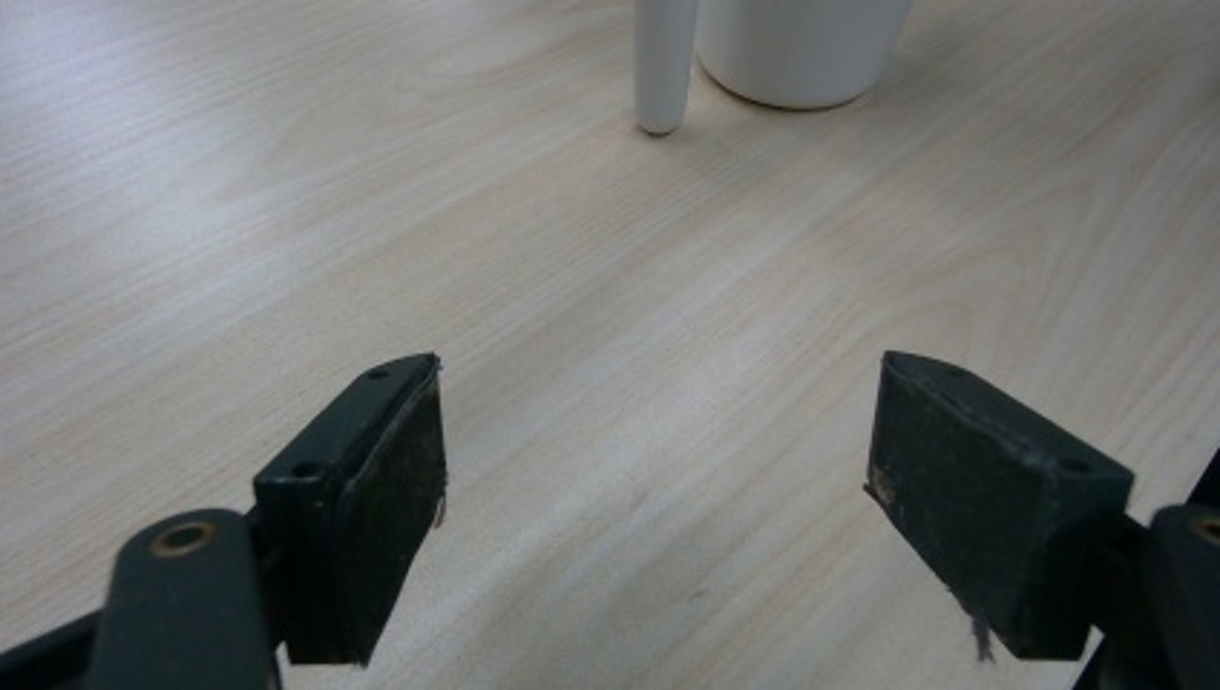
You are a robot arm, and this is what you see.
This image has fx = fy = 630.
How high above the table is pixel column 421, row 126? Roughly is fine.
0 cm.
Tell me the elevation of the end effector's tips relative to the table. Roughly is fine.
4 cm.
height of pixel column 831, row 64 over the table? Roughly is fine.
2 cm.
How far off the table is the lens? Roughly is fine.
13 cm.
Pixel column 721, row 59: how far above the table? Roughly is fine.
2 cm.
